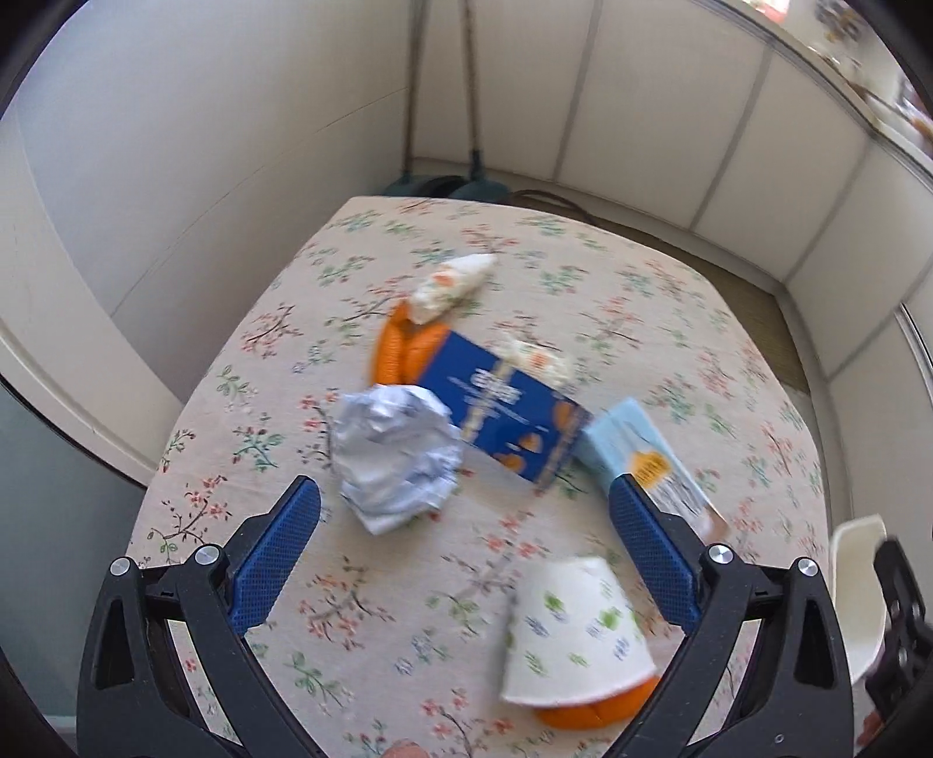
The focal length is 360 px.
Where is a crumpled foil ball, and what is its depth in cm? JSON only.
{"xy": [393, 454], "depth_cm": 16.7}
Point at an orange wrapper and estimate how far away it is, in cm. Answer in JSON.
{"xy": [397, 348], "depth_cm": 24.3}
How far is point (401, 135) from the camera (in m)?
0.71
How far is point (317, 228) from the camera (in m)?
0.55
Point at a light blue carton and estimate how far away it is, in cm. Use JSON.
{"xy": [646, 460], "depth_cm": 20.1}
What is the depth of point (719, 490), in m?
0.22
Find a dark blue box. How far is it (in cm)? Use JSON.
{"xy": [501, 408], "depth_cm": 21.4}
